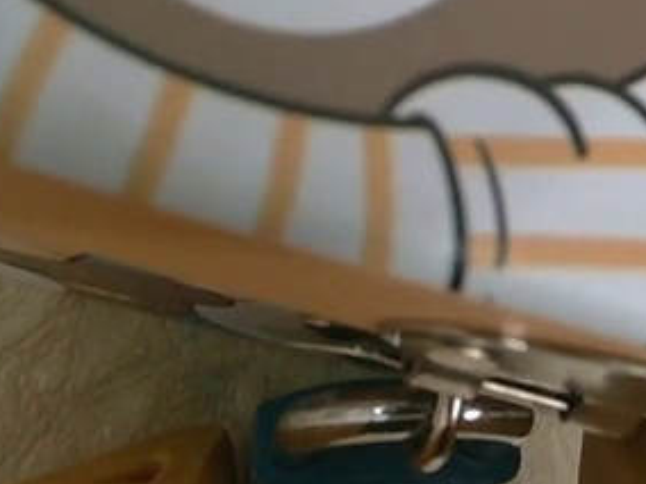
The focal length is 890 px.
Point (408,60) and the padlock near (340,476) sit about 2.3 inches from each other.
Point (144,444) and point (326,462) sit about 0.7 inches from each other.
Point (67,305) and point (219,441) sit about 1.0 inches from each other.
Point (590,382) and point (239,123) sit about 1.0 inches from each other.
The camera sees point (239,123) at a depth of 1.5 inches.
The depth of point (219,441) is 3.6 inches.
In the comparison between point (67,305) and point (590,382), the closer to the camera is point (590,382).
